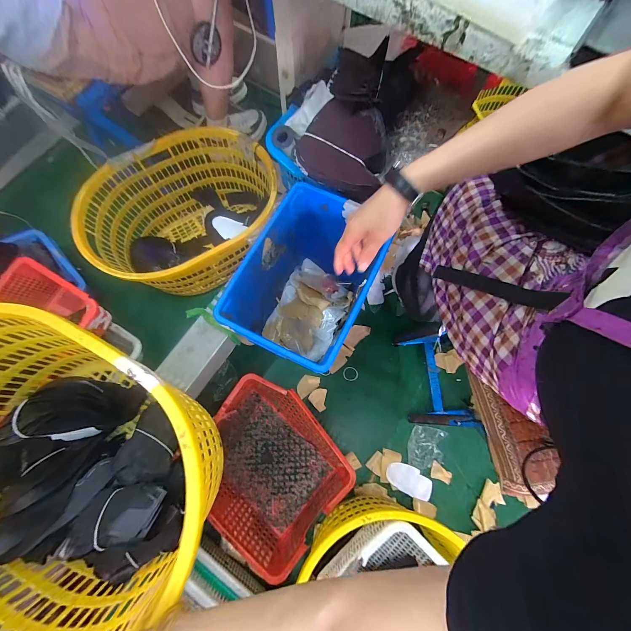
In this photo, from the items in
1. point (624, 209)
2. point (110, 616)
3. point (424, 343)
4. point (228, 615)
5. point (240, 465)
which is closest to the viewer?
point (228, 615)

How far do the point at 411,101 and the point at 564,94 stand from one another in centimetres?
47.0

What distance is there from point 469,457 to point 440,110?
3.262ft

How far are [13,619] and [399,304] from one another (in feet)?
3.729

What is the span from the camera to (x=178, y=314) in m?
1.025

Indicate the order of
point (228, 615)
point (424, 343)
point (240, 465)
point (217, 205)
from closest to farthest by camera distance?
point (228, 615) < point (240, 465) < point (424, 343) < point (217, 205)

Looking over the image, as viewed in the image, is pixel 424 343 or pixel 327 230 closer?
pixel 327 230

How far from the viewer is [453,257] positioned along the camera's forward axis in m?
0.488

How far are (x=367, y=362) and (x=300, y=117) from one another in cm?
76.4

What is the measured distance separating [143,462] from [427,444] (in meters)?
0.821

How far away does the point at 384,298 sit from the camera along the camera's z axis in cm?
103.3

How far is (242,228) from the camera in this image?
974mm

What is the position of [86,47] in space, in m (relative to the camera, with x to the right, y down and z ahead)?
(-0.523, -0.612, 0.610)

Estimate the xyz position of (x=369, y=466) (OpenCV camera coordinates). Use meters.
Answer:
(0.176, 0.496, 0.877)

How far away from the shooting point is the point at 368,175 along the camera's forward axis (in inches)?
24.32

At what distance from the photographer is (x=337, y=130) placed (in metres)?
0.588

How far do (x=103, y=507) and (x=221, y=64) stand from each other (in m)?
1.140

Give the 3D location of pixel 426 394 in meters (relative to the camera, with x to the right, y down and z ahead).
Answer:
(0.383, 0.273, 0.926)

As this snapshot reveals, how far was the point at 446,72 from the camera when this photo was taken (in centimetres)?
59.4

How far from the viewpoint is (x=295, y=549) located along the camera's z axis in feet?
2.403

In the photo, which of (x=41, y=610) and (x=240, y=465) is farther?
(x=240, y=465)

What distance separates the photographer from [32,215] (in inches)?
45.18
